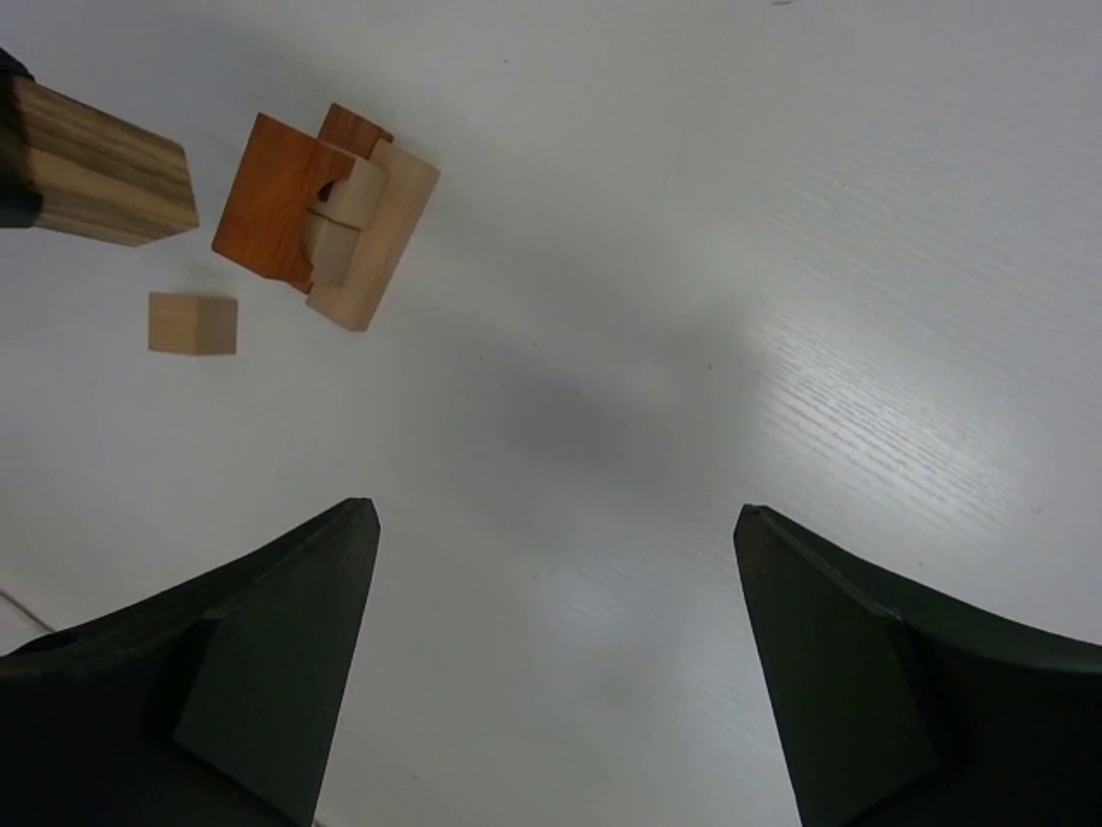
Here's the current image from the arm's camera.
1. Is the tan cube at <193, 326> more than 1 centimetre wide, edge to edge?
Yes
